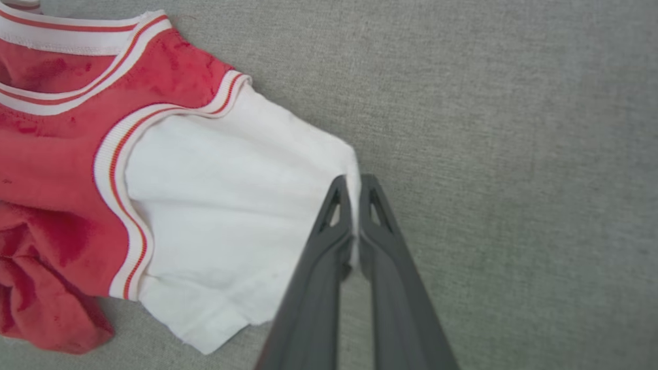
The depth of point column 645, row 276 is 11.4 centimeters.
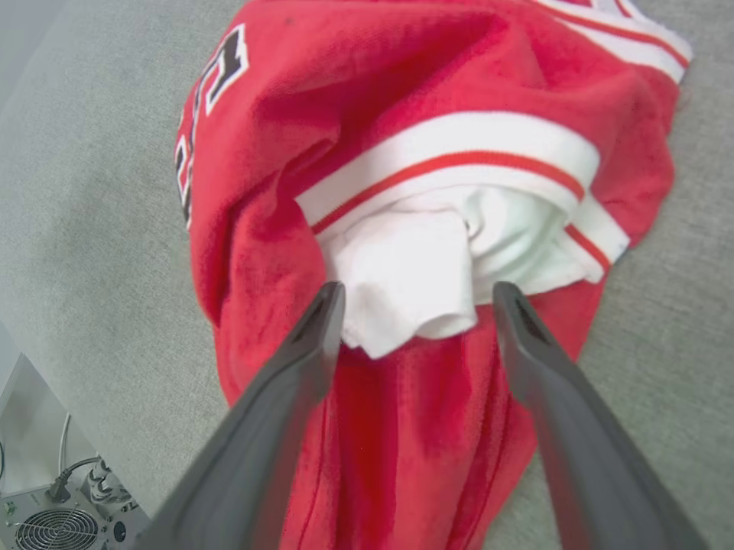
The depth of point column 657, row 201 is 11.0 centimeters.
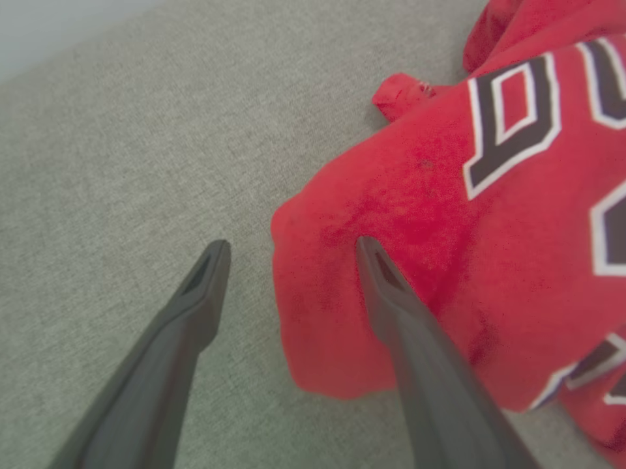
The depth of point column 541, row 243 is 8.1 centimeters.
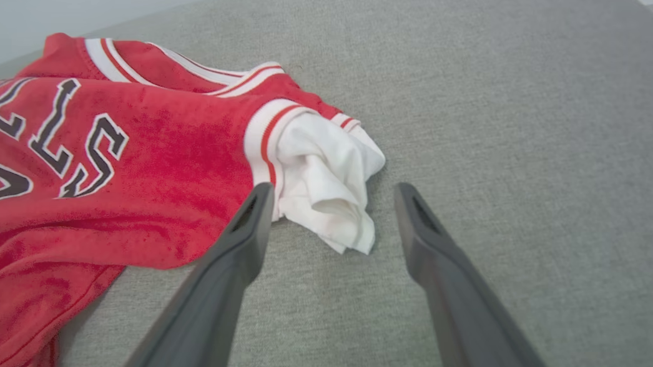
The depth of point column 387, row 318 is 14.7 centimeters.
